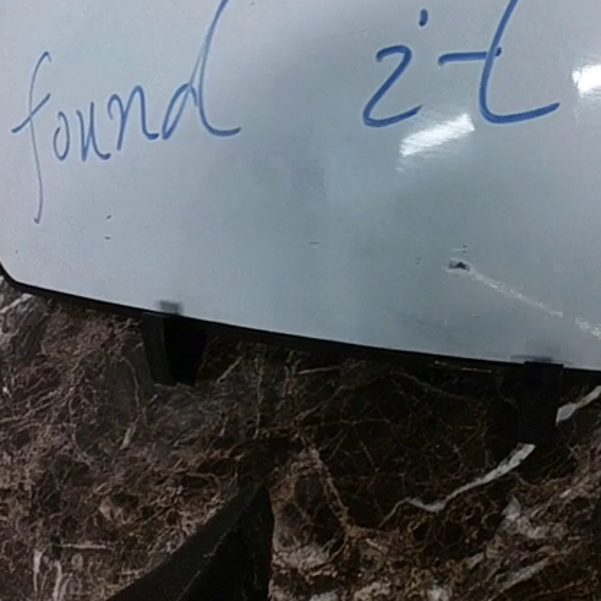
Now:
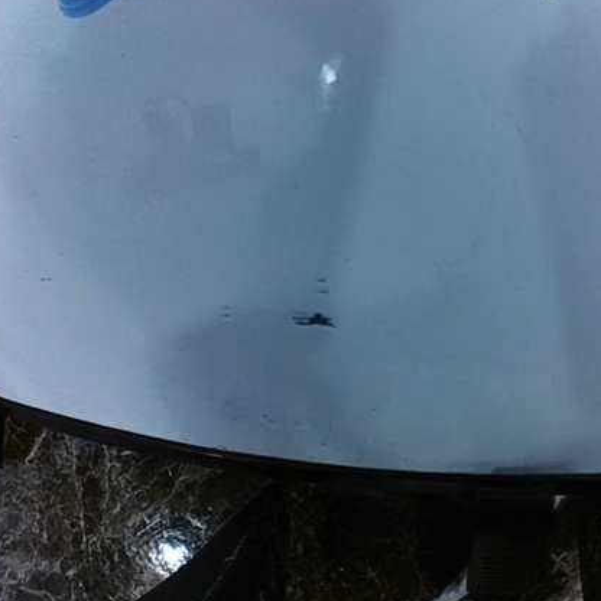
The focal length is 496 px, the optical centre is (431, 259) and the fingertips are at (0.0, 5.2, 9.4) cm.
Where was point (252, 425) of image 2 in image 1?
[413, 327]
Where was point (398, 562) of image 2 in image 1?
[473, 442]
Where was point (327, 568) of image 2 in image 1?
[428, 445]
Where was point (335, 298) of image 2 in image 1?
[469, 254]
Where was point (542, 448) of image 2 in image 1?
[555, 349]
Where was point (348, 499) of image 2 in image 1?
[447, 400]
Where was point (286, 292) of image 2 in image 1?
[446, 251]
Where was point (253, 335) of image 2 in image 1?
[423, 278]
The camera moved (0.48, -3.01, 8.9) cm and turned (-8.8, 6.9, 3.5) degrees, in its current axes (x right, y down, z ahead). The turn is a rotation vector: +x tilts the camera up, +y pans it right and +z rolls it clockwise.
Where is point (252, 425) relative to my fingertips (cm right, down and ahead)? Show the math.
In image 1: (413, 327)
Lens distortion: too large to triangulate
Estimated depth: about 7.8 cm
Right of the camera: about -3.1 cm
Down from the camera: about 2.8 cm
From the fingertips = (right, down, depth) - fingertips = (-3.1, 2.8, 7.8) - (0.0, 5.2, 9.4) = (-3.1, -2.4, -1.6) cm
Between the fingers? no
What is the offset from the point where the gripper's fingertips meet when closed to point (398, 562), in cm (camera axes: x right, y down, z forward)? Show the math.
In image 1: (473, 442)
Lens distortion: too large to triangulate
Estimated depth: about 10.2 cm
Right of the camera: about -0.8 cm
Down from the camera: about 7.2 cm
From the fingertips = (right, down, depth) - fingertips = (-0.8, 7.2, 10.2) - (0.0, 5.2, 9.4) = (-0.8, 2.0, 0.8) cm
Between the fingers? no
